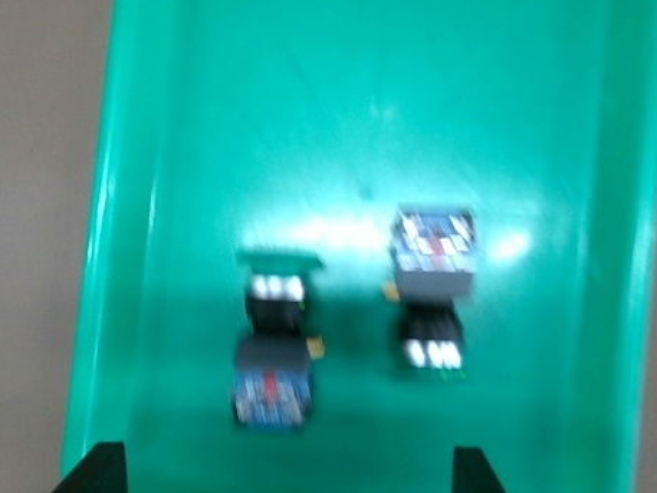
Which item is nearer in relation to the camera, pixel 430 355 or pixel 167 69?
pixel 430 355

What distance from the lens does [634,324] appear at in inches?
9.46

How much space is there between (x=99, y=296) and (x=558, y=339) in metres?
0.216

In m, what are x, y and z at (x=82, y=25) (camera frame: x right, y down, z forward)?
(-0.125, -0.113, 0.285)

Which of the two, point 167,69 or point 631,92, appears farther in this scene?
point 167,69

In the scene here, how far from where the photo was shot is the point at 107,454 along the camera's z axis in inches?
5.46

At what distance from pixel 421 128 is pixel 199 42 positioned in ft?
0.390

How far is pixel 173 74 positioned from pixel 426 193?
5.46 inches

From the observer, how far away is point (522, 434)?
0.857ft

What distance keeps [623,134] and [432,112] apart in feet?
0.287

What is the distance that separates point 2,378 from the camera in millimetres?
278

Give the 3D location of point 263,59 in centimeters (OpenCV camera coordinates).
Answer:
(-3.2, -9.2, 27.7)

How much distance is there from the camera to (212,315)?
10.77 inches

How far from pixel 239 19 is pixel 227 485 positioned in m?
0.229

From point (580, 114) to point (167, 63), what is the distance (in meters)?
0.203

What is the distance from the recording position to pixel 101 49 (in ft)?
0.930

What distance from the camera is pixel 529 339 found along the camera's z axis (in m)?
0.263

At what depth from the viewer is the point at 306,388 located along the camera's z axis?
9.49 inches

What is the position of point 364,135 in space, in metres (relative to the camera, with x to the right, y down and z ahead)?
(0.018, -0.054, 0.273)

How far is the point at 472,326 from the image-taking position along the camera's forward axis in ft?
0.872

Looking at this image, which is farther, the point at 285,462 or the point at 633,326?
the point at 285,462
